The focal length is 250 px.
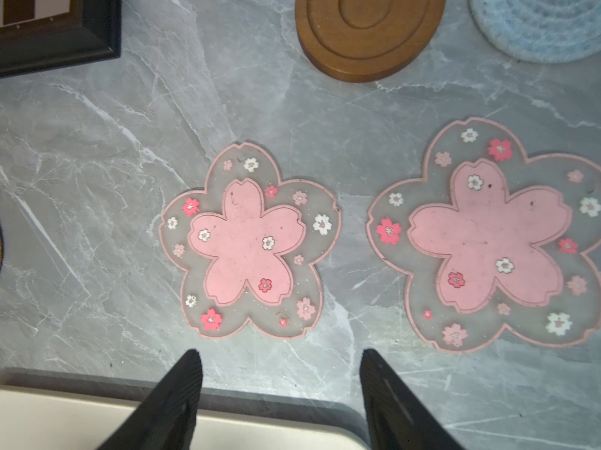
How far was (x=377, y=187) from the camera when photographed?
199 mm

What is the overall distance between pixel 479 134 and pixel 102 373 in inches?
14.29

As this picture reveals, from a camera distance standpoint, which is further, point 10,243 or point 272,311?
point 10,243

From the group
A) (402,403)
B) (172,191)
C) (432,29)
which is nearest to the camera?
(402,403)

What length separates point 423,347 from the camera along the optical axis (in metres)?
0.19

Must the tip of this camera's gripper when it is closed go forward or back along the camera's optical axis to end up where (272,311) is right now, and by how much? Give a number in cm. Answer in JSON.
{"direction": "forward", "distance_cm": 10.9}

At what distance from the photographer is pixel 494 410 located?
0.19 meters

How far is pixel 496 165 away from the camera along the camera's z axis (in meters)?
0.19

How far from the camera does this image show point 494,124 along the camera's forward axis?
18.8 centimetres

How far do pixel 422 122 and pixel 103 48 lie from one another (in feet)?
0.96

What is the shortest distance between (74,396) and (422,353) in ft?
0.96

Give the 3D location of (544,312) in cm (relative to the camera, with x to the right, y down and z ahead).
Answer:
(16.1, 5.4, 18.4)

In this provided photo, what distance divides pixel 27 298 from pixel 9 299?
2.3 centimetres

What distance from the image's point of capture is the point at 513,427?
18.6 cm

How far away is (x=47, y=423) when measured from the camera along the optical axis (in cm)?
22.2

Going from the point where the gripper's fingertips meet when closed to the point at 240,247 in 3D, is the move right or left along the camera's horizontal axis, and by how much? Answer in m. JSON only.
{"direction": "left", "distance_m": 0.041}

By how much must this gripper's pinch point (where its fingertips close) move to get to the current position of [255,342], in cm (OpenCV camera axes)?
(-2.8, 4.1, 11.1)

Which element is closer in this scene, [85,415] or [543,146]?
[543,146]

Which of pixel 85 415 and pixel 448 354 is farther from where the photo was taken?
pixel 85 415

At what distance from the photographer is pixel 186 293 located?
0.697 ft

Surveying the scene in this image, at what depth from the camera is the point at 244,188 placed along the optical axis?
8.21 inches

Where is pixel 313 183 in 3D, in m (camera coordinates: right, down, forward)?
(0.009, -0.031, 0.202)

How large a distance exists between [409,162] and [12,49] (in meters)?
0.36

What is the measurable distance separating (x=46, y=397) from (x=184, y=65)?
304 millimetres

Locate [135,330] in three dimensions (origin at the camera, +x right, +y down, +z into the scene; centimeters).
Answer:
(-14.8, 8.9, 21.7)

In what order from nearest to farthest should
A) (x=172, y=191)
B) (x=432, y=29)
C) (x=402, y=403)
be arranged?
1. (x=402, y=403)
2. (x=432, y=29)
3. (x=172, y=191)

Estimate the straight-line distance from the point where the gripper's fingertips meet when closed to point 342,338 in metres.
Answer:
0.12
